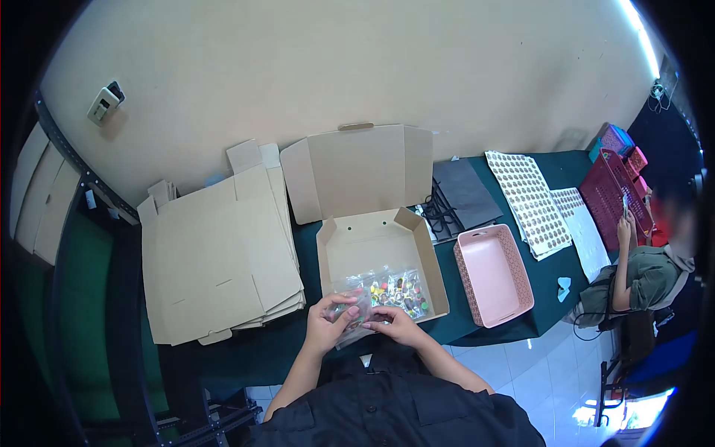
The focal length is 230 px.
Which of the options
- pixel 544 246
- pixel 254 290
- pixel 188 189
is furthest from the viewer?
pixel 544 246

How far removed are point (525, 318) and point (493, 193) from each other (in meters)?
0.513

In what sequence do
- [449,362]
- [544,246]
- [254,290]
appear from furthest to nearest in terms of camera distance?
[544,246], [254,290], [449,362]

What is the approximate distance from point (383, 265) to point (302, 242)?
270 mm

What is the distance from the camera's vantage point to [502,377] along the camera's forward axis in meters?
1.125

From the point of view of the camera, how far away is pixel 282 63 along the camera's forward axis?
562 mm

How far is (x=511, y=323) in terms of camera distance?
64.7 centimetres

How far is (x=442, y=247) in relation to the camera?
2.451 ft

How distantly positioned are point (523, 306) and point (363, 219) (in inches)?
26.06

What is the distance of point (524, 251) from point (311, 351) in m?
0.805

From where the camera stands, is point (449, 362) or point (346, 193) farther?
point (346, 193)

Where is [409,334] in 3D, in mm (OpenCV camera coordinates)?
(94, 211, 406)

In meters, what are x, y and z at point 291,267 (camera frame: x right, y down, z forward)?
(-0.149, 0.086, 0.464)

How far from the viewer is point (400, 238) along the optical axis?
76.2 cm

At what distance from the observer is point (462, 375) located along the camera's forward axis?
342 mm

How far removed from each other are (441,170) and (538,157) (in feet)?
2.355

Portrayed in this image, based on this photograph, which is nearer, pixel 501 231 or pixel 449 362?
pixel 449 362

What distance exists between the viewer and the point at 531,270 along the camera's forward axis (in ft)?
2.143

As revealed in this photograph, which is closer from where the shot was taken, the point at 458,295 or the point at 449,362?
the point at 449,362

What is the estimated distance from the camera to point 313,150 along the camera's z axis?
0.665 metres

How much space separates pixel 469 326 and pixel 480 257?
0.265 meters

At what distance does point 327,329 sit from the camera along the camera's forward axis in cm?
34.6

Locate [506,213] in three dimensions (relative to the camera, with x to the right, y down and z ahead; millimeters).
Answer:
(583, -53, 785)
